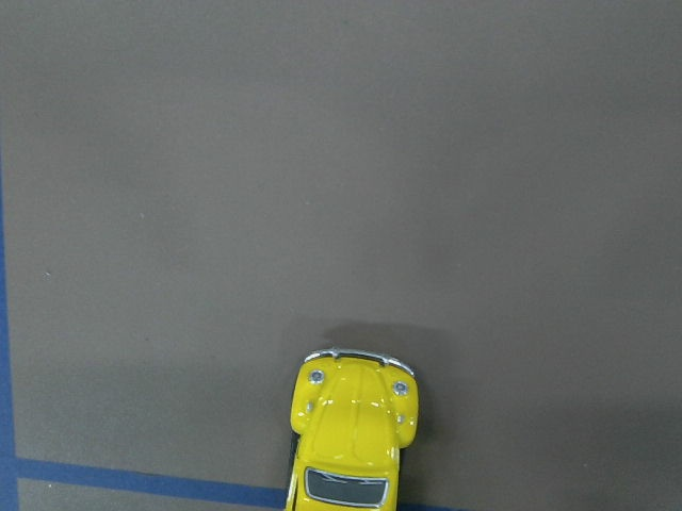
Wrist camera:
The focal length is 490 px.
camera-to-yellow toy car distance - 182 mm.
